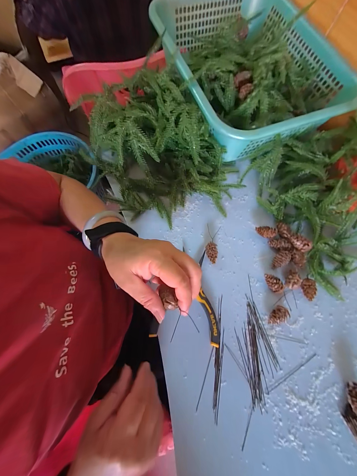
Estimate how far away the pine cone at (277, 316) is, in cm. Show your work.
Edges: (268, 317), (290, 316)
Real span ≈ 3.5 cm
Apparent span = √((290 − 268)² + (317 − 316)²) = 22 px
Focal length ≈ 170 px
Depth = focal length × real span ÷ apparent span = 170 × 3.5 ÷ 22 = 27.0 cm
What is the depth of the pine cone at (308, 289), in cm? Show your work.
Edges: (308, 277), (308, 301)
Real span ≈ 3.8 cm
Apparent span = 301 − 277 = 24 px
Depth = focal length × real span ÷ apparent span = 170 × 3.8 ÷ 24 = 26.9 cm
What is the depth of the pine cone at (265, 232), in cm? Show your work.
Edges: (256, 231), (277, 231)
Real span ≈ 3.9 cm
Apparent span = 277 − 256 = 21 px
Depth = focal length × real span ÷ apparent span = 170 × 3.9 ÷ 21 = 31.6 cm
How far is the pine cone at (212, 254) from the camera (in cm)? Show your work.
Edges: (209, 241), (214, 264)
Real span ≈ 4.1 cm
Apparent span = √((214 − 209)² + (264 − 241)²) = 24 px
Depth = focal length × real span ÷ apparent span = 170 × 4.1 ÷ 24 = 29.0 cm
